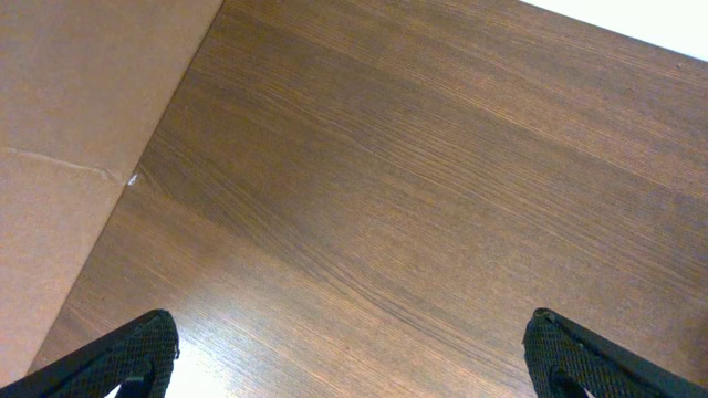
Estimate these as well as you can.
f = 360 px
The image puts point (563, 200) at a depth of 16.0 inches.
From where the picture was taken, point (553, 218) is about 16.0 inches away.
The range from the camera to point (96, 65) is 16.4 inches.
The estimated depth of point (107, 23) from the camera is 16.0 inches.
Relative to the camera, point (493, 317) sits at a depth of 15.9 inches.
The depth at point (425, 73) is 17.9 inches.
